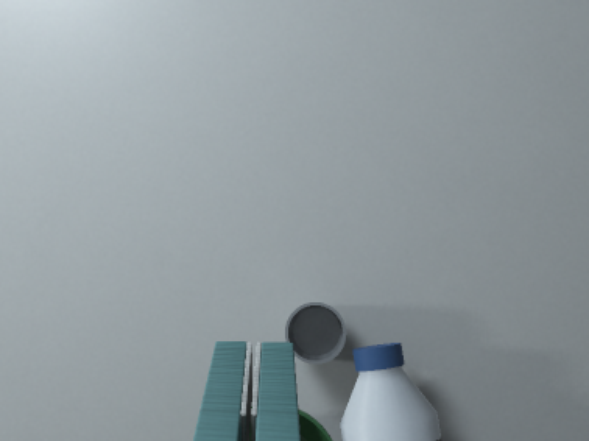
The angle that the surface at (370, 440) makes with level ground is 28 degrees.
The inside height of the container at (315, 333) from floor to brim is 32 mm.
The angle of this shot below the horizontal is 83 degrees.
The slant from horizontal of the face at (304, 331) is 0 degrees.
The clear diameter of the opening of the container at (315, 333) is 34 mm.
